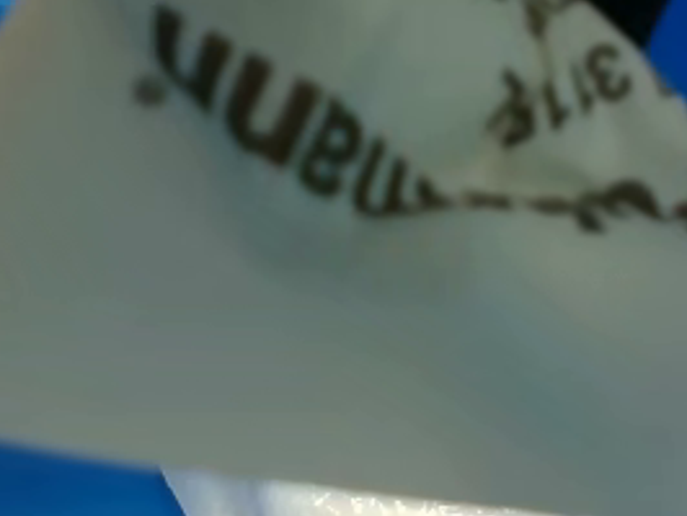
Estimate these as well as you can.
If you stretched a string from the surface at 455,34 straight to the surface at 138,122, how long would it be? Around 0.019 meters
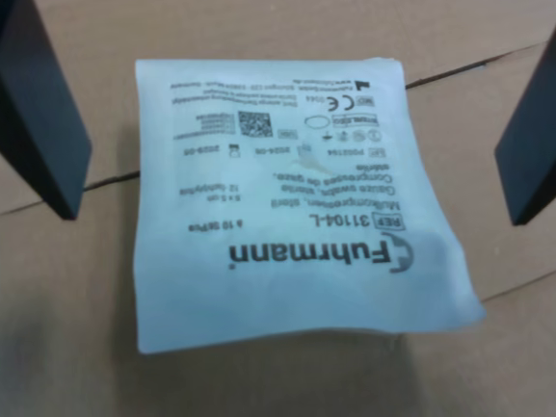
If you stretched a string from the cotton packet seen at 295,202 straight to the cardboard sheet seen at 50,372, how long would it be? Around 0.070 meters
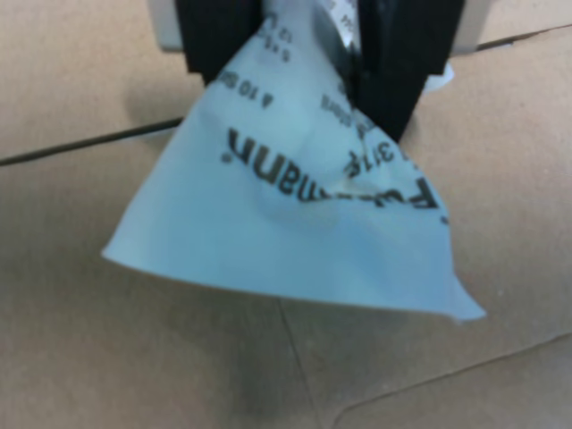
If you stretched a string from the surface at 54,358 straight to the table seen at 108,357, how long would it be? Around 0.010 meters
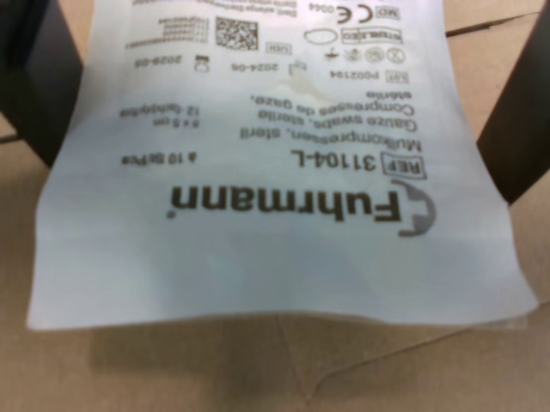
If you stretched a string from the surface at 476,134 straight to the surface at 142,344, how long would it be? Around 0.089 meters
